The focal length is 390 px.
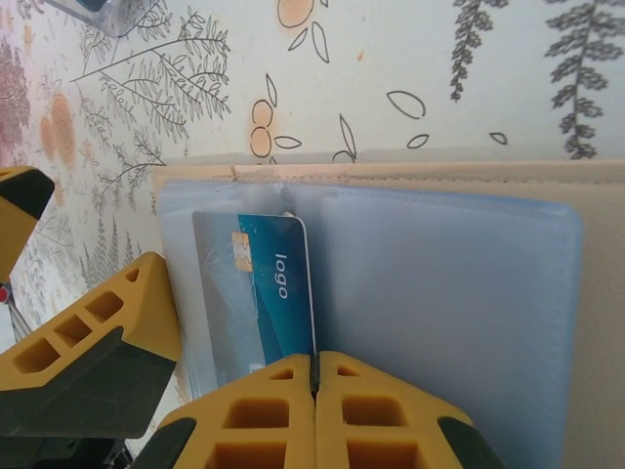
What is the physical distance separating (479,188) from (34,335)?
13.6cm

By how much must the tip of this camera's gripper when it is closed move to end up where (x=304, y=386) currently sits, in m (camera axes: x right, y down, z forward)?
(-0.002, -0.005, -0.020)

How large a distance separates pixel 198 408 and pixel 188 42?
4.58 inches

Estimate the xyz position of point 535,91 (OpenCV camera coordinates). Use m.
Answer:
(0.037, -0.023, 0.063)

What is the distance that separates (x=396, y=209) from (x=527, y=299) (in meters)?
0.029

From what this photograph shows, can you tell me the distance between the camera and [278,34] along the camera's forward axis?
0.100m

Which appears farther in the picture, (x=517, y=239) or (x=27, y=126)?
(x=27, y=126)

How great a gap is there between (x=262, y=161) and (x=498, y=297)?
7.4 centimetres

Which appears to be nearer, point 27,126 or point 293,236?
point 293,236

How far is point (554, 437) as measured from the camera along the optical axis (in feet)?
0.224

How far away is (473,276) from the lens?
71 millimetres

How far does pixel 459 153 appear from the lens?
7.3cm

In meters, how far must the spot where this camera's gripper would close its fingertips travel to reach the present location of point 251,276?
0.034

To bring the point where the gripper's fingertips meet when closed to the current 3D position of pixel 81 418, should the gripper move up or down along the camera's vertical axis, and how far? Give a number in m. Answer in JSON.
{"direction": "down", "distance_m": 0.024}

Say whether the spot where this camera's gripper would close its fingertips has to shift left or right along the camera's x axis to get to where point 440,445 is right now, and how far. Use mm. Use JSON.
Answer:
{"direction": "right", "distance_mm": 18}

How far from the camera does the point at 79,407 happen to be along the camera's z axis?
117 mm

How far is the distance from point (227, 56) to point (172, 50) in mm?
34

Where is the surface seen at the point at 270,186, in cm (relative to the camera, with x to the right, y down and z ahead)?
(-1.2, -1.3, 10.8)

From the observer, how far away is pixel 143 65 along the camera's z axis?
0.508ft

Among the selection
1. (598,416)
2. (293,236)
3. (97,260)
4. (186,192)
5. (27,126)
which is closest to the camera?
(598,416)

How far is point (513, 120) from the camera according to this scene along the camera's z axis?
0.217 ft

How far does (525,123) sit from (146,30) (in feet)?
0.468

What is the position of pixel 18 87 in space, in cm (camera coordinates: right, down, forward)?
(-23.4, -11.6, 30.2)

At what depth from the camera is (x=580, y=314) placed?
63 mm

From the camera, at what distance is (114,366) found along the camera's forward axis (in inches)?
4.83

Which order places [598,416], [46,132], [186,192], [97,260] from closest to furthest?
1. [598,416]
2. [186,192]
3. [97,260]
4. [46,132]

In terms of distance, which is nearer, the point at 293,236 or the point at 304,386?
the point at 304,386
